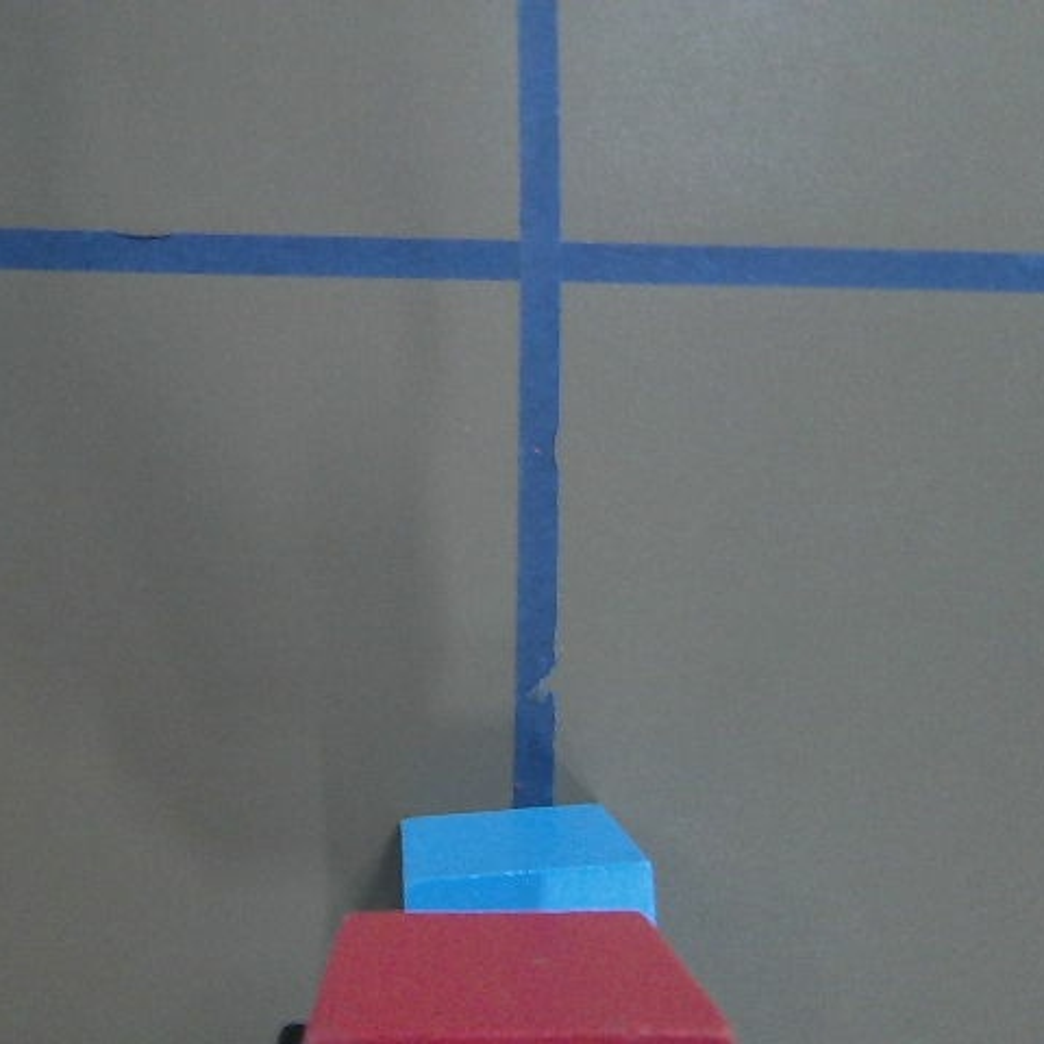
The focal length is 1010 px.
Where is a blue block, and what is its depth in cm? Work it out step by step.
Location: (523, 864)
Endpoints: (402, 854), (654, 865)
Span in the image = sqrt((654 - 402)^2 + (865 - 854)^2) = 252 px
Actual span: about 5.1 cm
Distance = focal length * actual span / span in the image = 1010 * 5.1 / 252 = 20.4 cm
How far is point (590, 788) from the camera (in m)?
0.243
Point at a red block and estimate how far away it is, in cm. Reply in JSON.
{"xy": [518, 984], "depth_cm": 13.8}
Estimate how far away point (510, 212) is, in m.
0.246
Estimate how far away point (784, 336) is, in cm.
24.9
